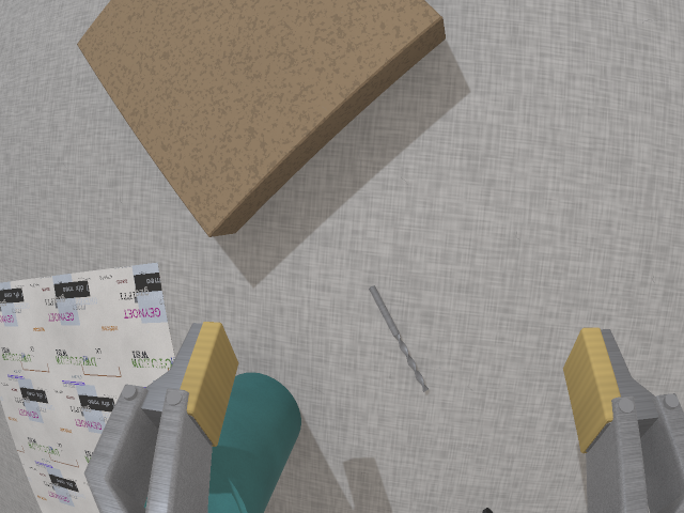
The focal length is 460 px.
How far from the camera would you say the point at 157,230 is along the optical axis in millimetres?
237

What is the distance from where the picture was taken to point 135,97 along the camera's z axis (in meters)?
0.202

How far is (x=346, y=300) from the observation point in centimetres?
21.4

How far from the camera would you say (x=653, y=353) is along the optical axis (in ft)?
0.585

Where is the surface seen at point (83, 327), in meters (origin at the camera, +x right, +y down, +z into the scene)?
(-0.165, 0.044, 0.262)

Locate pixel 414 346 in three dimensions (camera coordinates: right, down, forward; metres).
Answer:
(0.033, 0.042, 0.208)

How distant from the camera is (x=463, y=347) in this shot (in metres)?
0.202

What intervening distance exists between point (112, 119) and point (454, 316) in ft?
0.707

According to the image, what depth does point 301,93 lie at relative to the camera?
0.593ft

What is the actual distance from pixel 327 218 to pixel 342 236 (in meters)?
0.011

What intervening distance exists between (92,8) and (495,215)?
0.888 ft

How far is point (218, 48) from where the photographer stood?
188 millimetres

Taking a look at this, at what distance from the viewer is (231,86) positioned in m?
0.188

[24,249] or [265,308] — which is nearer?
[265,308]

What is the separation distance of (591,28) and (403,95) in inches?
3.68
